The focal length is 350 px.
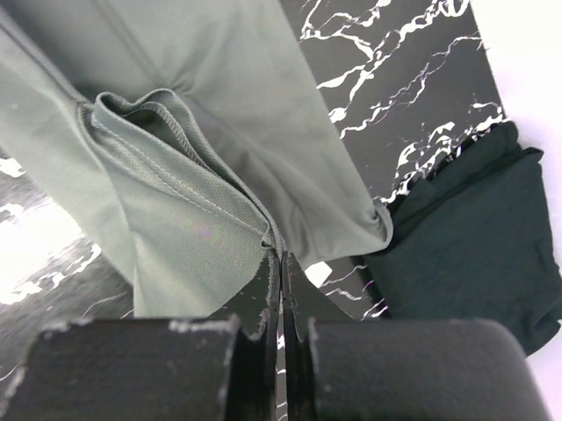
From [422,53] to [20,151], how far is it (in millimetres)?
344

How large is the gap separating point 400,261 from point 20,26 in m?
0.333

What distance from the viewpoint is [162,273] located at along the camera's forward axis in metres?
0.222

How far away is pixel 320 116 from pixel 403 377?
0.291m

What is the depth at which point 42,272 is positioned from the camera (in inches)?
9.82

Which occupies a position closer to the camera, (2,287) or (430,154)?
(2,287)

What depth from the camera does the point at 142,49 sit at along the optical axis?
0.800ft

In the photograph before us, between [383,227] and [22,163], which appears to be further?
[383,227]

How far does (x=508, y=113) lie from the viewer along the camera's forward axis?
37.8 cm

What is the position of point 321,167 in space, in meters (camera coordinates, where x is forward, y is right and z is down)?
(0.313, 0.034, -0.043)

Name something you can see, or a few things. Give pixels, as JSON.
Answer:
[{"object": "shirt", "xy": [193, 175]}]

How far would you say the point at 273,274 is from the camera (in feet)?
0.371

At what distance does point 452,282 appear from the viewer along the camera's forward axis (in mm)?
363

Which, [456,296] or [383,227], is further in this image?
[456,296]

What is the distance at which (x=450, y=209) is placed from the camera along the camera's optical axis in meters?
0.335

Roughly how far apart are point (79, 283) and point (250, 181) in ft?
0.506

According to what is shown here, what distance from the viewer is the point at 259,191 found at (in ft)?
0.968

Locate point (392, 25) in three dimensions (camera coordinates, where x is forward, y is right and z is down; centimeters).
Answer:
(31.1, 9.9, -17.2)
